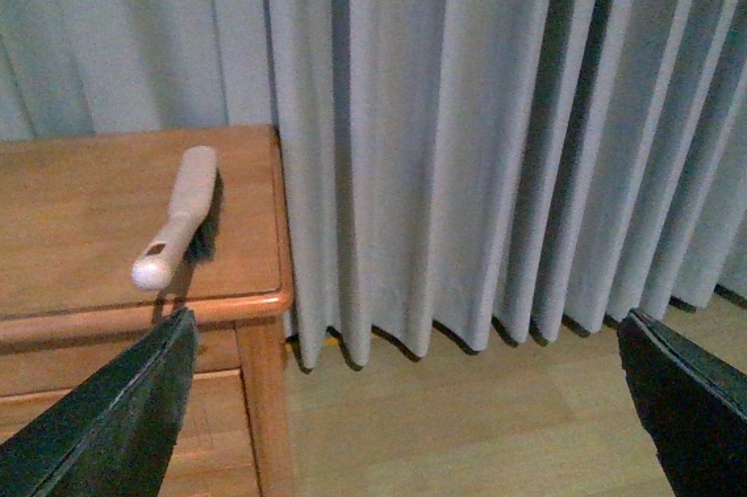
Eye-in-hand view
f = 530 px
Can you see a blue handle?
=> No.
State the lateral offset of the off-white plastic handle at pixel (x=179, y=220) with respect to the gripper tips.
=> 16.2 cm left.
